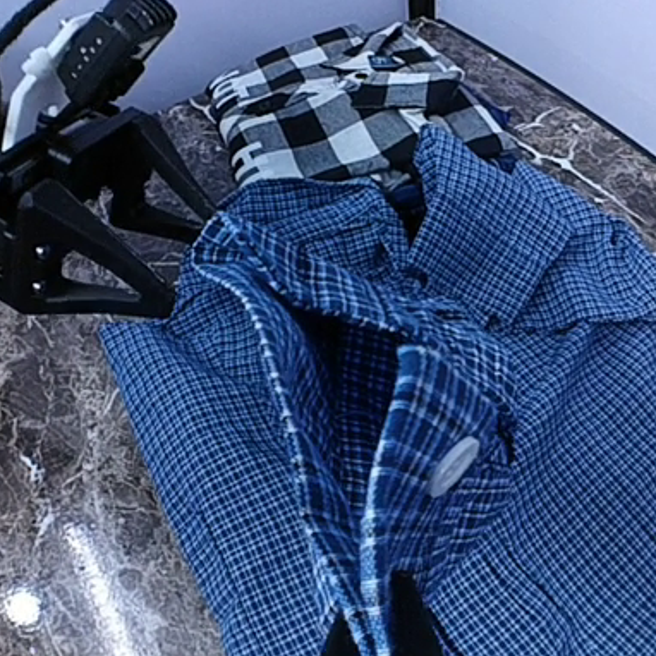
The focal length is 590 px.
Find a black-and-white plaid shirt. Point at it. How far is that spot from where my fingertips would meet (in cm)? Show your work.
Where the fingertips would meet: at (381, 594), depth ≈ 9.4 cm
Black-and-white plaid shirt: at (335, 98), depth ≈ 52.2 cm
Forward = object depth - fingertip depth = 52.2 - 9.4 = 42.8 cm
Right of the fingertips ≈ -4.1 cm
Down from the fingertips ≈ -23.4 cm
Distance = √(forward² + right² + down²) = √(42.8² + (-4.1)² + (-23.4)²) = 49.0 cm
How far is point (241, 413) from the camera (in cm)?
36.1
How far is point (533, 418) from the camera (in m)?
0.349
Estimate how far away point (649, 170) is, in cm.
53.1
